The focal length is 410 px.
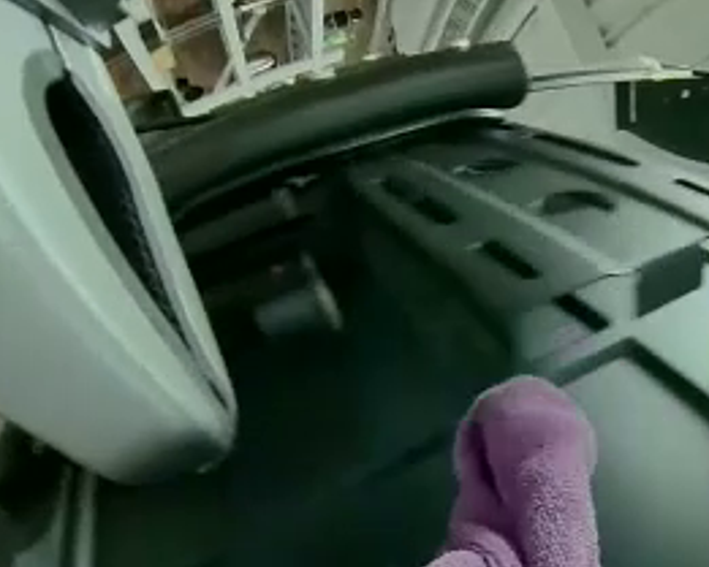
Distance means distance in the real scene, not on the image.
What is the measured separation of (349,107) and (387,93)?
0.080ft

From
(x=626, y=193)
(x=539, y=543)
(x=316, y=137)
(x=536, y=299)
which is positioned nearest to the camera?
(x=539, y=543)

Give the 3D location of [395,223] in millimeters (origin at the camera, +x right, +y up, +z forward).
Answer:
(15, 24, 172)

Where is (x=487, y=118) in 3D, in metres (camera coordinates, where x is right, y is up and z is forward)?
(0.080, 0.114, 0.274)

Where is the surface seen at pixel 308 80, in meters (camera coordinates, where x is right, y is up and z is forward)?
(-0.032, 0.121, 0.264)

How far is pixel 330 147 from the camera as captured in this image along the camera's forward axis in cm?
26.6

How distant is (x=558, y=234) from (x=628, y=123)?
0.594 meters

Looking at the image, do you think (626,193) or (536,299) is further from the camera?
(626,193)

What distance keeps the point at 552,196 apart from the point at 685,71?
1.443 feet

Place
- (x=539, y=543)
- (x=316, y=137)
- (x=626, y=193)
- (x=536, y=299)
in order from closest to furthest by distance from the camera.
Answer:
(x=539, y=543)
(x=536, y=299)
(x=626, y=193)
(x=316, y=137)

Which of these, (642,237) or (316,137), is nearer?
(642,237)

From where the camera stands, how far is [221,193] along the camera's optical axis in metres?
0.270

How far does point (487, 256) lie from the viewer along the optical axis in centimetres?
12.7

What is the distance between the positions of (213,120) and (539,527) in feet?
0.892

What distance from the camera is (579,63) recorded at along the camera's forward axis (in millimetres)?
1686

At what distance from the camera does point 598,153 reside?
0.181m

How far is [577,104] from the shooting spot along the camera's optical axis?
2.068m

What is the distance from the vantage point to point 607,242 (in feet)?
0.376

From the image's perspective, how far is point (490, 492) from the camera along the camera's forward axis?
0.324 ft

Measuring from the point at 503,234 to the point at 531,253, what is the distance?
0.017m

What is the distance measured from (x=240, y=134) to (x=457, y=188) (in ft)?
0.466

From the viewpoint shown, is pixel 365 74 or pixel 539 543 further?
pixel 365 74

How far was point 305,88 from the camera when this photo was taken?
0.262 metres
